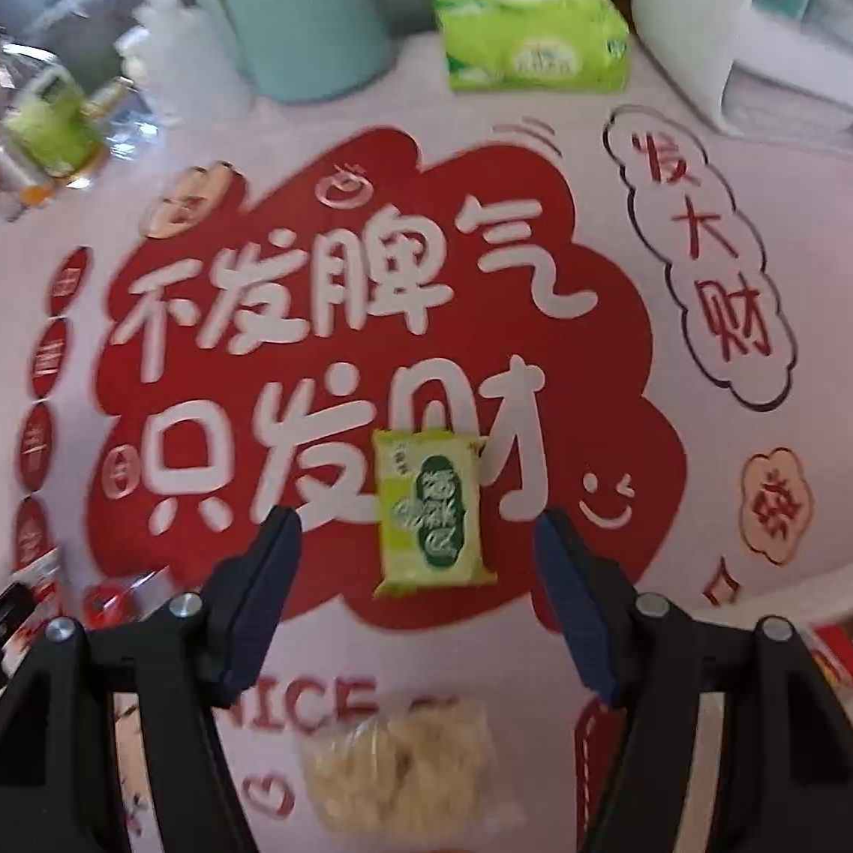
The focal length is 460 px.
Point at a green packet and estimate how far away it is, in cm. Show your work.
Location: (431, 512)
Edges: (423, 430), (435, 588)
Apparent size = sqrt((435 - 423)^2 + (588 - 430)^2) = 158 px
True size: about 6.4 cm
Distance = focal length * true size / apparent size = 460 * 6.4 / 158 = 18.6 cm
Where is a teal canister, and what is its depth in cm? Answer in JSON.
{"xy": [307, 20], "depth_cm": 23.0}
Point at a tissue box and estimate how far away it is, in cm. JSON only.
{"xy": [531, 43], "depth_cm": 23.1}
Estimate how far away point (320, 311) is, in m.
0.230
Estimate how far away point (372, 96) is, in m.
0.286
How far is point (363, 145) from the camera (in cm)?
26.8
